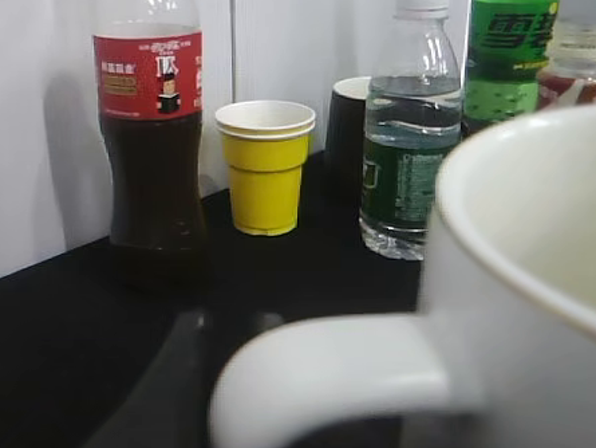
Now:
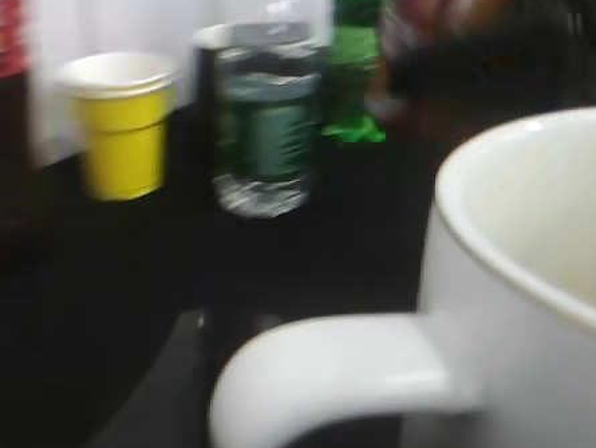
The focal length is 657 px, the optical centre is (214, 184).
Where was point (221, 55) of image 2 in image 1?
[365, 104]
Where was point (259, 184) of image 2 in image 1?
[393, 229]
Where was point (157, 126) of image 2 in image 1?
[297, 170]
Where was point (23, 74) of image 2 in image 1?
[194, 115]
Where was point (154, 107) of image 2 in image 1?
[296, 152]
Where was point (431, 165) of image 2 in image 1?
hidden
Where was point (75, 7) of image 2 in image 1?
[227, 59]
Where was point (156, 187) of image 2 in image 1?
[294, 226]
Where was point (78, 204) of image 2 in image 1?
[222, 237]
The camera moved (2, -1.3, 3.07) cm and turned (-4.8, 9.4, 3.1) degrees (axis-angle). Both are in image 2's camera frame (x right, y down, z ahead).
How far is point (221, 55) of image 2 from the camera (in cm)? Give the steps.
Match in image 1: (365, 104)
Lens distortion: small
With the camera's turn undone = (365, 104) rotated by (4.8, -9.4, -3.1) degrees = (250, 45)
Parallax in x = 250 - 221 = 29 px
Pixels from centre = 250 - 214 = 36 px
Depth = (focal length * move right - pixels from centre * move ahead) / parallax = (657 * 2 - 36 * 3.07) / 29 = (1314 - 110.52) / 29 = 1203.48 / 29 = 41.5 cm
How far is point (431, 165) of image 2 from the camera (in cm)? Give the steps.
Match in image 1: hidden, so can't triangulate
Depth ~ 48.9 cm
